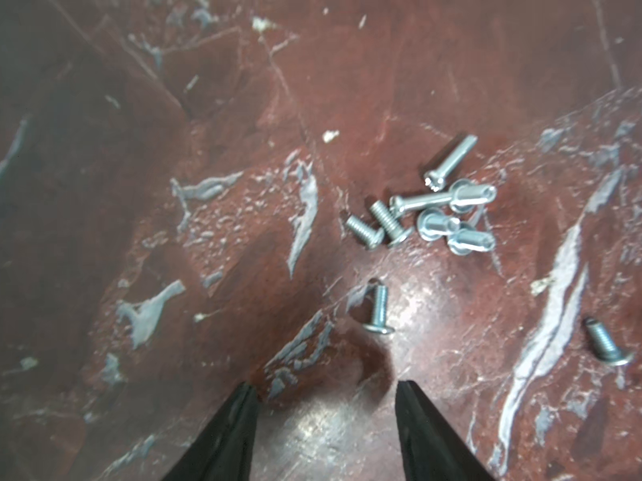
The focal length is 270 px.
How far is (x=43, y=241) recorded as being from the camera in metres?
0.088

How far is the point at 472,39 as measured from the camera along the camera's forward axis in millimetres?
97

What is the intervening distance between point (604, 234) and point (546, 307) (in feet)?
0.123

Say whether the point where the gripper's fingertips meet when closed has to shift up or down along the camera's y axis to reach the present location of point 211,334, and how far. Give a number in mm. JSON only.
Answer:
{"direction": "up", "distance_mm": 19}

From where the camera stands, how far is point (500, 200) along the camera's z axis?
10.3cm

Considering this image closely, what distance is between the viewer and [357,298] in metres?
0.101

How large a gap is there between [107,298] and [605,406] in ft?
0.676

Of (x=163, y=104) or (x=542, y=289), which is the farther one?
(x=542, y=289)

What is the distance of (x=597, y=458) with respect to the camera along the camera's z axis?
0.119 metres

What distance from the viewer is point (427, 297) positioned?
10.4 cm

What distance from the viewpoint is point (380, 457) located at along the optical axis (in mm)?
108

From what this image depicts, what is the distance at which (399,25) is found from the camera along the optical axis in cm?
9.4

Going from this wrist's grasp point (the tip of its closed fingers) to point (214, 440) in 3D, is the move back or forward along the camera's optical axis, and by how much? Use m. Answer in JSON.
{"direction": "back", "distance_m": 0.028}

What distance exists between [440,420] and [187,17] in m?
0.137

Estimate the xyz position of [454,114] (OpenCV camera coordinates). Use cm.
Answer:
(4.9, -4.4, 9.8)

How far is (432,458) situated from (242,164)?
96mm

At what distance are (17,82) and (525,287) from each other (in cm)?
18.9

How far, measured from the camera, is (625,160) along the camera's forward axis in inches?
4.22

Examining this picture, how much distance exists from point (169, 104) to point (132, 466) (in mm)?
120

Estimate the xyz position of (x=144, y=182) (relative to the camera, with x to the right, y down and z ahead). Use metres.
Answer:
(-0.058, -0.018, 0.090)

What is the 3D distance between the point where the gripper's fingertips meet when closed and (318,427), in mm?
19

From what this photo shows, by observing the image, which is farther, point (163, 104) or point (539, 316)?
point (539, 316)

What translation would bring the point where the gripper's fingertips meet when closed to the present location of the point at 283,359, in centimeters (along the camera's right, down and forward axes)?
(-1.6, -0.9, 0.5)

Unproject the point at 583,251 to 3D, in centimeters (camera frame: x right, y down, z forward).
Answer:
(10.8, 0.4, 10.9)
